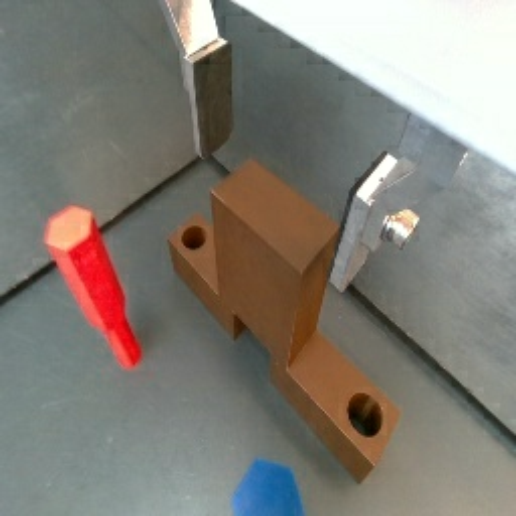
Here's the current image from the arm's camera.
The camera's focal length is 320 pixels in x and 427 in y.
<question>Where along the depth axis is the red peg, counting from the camera?</question>
<answer>~6 inches</answer>
<question>What length does the red peg have?</question>
<answer>~4 inches</answer>
